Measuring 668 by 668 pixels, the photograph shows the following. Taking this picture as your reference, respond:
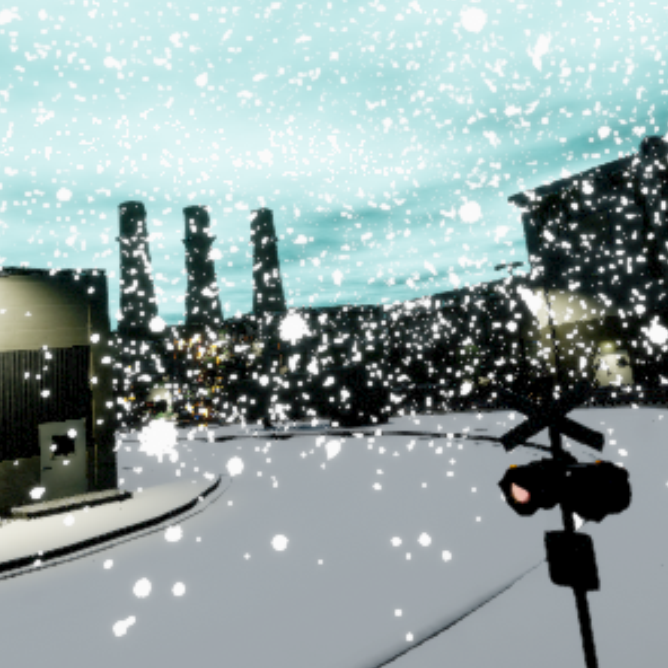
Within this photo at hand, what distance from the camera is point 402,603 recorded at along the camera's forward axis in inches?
433

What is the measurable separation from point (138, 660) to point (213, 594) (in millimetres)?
2760

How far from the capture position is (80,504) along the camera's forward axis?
947 inches

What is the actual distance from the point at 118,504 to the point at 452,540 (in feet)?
43.5

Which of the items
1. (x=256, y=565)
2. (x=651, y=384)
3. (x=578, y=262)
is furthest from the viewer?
(x=578, y=262)

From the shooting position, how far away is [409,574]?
12470mm

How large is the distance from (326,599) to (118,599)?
4.06 m

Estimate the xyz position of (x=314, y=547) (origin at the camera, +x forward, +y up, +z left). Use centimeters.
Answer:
(1545, -418, 30)

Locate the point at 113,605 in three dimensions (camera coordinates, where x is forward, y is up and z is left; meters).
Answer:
(13.18, -4.42, 3.61)

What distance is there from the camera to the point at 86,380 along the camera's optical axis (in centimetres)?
2646

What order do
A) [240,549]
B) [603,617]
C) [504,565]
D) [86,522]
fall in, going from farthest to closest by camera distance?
[86,522] > [240,549] > [504,565] > [603,617]

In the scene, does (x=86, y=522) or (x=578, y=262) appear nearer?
(x=86, y=522)

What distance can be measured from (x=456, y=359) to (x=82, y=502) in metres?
34.0

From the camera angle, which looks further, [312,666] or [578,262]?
[578,262]

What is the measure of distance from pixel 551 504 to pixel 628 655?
87.8 inches

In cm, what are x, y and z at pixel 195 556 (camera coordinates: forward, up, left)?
(1624, -452, 282)

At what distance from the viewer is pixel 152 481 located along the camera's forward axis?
1150 inches

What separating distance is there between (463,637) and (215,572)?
281 inches

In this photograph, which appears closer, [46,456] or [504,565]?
[504,565]

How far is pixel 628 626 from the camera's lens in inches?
321

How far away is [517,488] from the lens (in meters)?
6.28

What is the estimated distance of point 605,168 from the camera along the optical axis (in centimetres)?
4938

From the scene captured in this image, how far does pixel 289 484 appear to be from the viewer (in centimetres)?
2529
